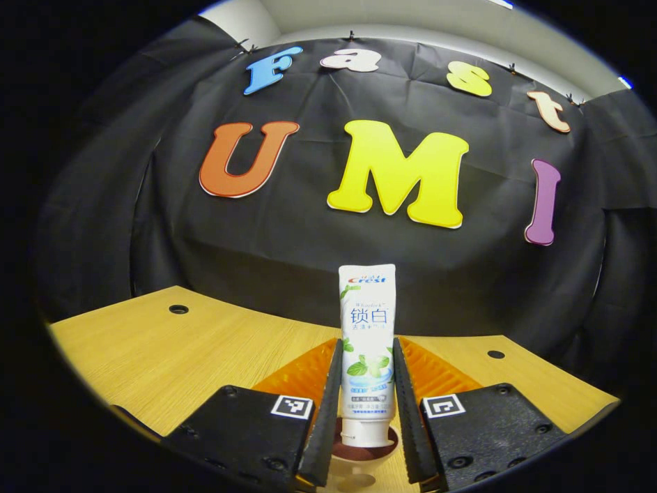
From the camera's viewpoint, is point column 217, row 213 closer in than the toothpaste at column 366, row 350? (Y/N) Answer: N.
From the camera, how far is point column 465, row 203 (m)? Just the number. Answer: 0.494
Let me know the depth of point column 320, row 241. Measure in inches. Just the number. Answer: 21.9
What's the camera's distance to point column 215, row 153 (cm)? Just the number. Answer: 57.6
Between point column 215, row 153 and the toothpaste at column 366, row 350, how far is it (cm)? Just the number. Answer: 71.8
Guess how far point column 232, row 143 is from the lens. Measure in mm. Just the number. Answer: 572
